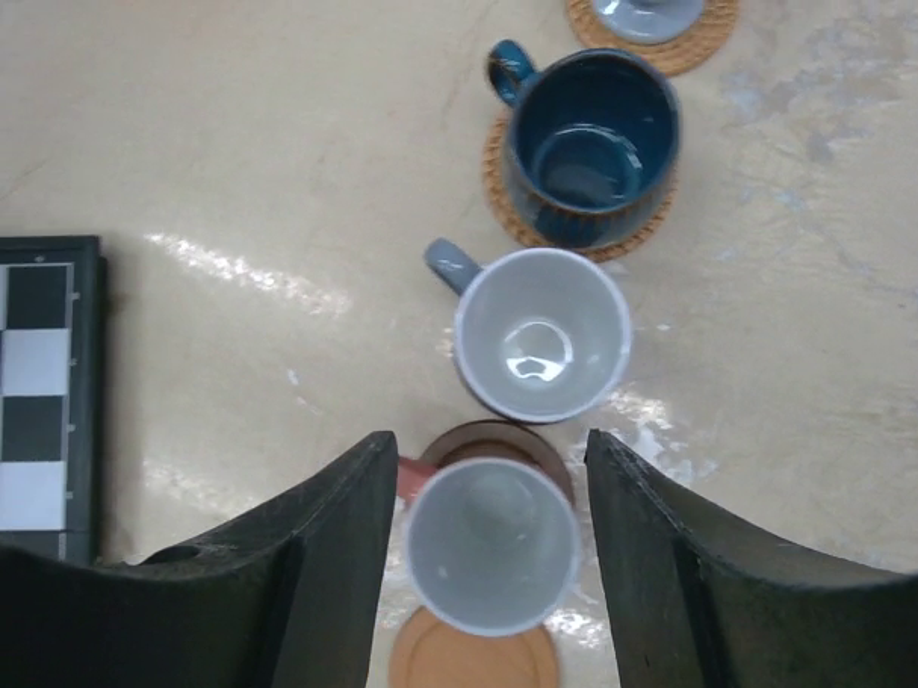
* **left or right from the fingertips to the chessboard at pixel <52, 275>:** Left.
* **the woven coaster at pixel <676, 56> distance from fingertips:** 28.4 cm.
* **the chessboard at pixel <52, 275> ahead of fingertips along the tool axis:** 16.2 cm.
